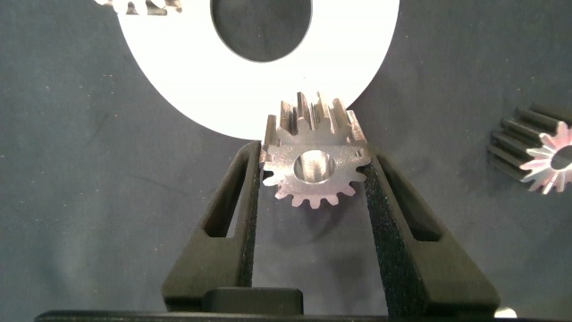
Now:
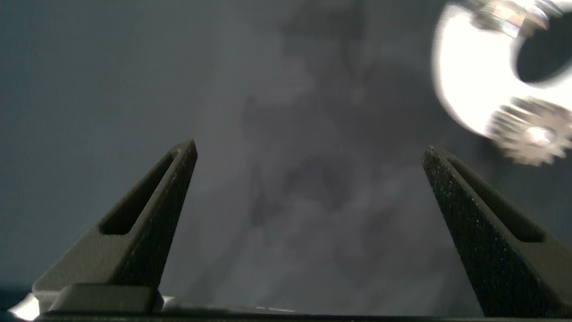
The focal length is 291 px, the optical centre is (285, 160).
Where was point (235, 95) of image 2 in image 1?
out of view
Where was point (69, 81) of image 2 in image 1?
out of view
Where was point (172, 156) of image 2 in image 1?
on the gripper
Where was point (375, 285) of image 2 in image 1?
out of view
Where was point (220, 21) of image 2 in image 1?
out of view
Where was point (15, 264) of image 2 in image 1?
out of view
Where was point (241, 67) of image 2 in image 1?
out of view
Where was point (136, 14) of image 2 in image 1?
out of view
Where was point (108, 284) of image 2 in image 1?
on the gripper
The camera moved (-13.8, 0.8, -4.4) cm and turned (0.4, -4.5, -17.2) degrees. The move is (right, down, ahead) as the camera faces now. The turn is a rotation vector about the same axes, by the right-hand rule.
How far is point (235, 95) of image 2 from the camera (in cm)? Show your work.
In image 1: out of view, so can't triangulate
Estimated depth ~ 23.3 cm
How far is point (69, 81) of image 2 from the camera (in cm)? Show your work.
In image 1: out of view, so can't triangulate
Estimated depth ~ 24.4 cm
